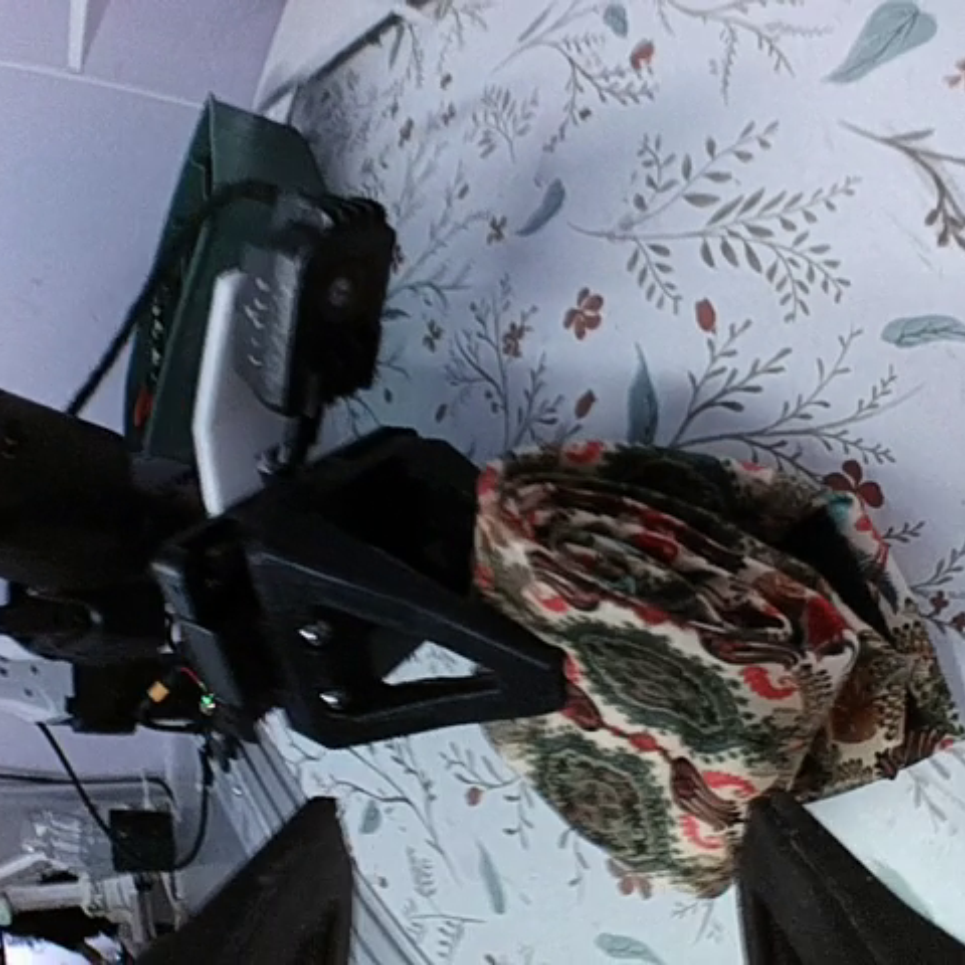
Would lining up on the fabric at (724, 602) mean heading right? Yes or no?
Yes
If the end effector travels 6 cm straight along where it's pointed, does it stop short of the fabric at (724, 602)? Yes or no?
No
